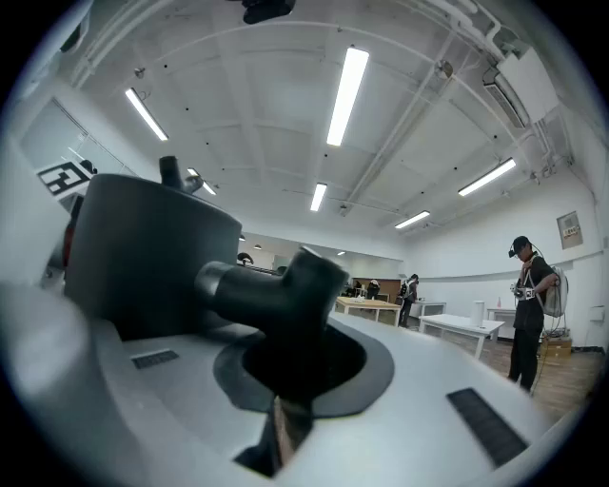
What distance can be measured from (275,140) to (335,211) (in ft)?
10.879

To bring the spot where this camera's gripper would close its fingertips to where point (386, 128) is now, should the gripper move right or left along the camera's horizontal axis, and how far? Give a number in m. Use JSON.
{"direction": "right", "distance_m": 1.431}

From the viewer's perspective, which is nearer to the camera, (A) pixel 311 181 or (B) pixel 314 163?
(B) pixel 314 163

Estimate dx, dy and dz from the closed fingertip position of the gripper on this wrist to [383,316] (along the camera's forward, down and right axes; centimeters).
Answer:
(443.2, 271.4, 277.6)

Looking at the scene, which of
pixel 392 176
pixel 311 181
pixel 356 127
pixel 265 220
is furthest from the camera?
pixel 265 220

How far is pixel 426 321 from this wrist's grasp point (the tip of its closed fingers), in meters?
2.169

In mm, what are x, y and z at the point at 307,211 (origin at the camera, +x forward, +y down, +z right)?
(5344, -1092, 29)

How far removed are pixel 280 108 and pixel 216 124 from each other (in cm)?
163.7

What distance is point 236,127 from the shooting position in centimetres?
260.0

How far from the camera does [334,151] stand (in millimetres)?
2906

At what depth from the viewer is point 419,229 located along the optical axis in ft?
15.001

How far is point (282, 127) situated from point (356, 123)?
1.525 metres

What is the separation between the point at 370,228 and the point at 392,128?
389.2 cm

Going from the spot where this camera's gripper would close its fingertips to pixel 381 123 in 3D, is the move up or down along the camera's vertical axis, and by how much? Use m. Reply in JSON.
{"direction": "up", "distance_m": 2.100}

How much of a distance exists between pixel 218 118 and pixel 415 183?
484.0 cm

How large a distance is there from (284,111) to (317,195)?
6.257ft

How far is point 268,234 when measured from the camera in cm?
504.4

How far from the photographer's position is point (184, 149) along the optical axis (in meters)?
3.183

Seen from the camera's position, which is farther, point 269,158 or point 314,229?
point 314,229

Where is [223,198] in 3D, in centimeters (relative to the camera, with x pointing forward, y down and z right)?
(522.5, -171.4, -340.0)

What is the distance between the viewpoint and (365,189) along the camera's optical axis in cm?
359.4

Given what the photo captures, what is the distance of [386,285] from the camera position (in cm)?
616.2

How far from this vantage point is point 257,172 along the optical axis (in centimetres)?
404.4

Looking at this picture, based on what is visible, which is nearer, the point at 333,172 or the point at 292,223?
the point at 333,172

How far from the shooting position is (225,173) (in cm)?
431.4

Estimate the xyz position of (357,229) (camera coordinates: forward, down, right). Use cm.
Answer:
(534.4, -41.8, 193.1)

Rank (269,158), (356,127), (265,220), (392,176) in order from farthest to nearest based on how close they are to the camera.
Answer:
(265,220)
(269,158)
(392,176)
(356,127)
